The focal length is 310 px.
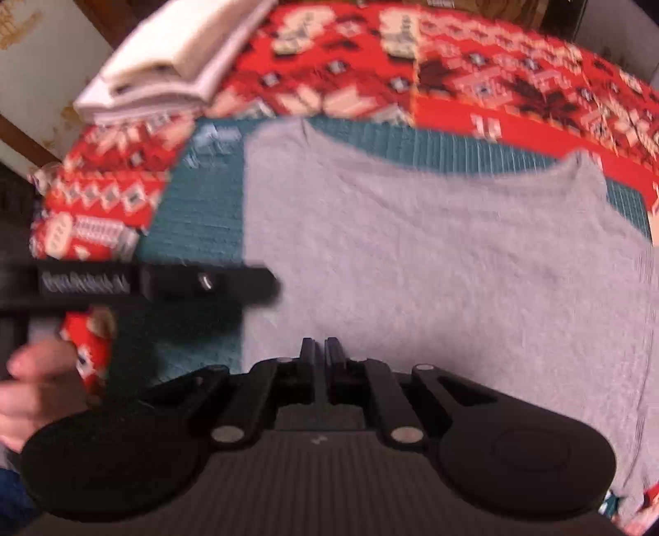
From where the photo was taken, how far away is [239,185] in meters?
0.242

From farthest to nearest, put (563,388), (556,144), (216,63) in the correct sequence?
1. (216,63)
2. (556,144)
3. (563,388)

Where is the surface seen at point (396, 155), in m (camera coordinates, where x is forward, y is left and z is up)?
(0.223, -0.061, 0.091)

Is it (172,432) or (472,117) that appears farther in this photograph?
(472,117)

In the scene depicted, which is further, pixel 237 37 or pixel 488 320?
pixel 237 37

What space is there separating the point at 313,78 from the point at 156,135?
0.621 ft

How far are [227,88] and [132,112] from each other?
14.3cm

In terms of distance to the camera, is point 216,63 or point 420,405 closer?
point 420,405

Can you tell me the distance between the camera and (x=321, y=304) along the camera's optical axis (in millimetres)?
190

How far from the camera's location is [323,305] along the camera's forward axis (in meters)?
0.189

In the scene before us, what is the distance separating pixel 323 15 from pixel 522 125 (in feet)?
0.996

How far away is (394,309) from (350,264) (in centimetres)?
4.0

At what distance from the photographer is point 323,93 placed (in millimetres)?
261

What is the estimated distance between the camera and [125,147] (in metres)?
0.303

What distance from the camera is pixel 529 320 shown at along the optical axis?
16.0 centimetres

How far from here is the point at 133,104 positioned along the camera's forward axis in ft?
0.959

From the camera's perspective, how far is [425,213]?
192 millimetres

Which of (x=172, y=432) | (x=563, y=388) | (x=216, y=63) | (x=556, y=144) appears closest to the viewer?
(x=172, y=432)

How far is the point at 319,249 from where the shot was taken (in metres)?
0.198

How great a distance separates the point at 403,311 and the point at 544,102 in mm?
271

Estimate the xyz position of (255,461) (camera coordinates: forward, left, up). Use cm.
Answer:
(4.8, 1.2, -3.5)

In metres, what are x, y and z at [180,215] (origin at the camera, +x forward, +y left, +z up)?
(0.247, 0.122, 0.049)

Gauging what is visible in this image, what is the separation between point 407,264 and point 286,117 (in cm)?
17.9
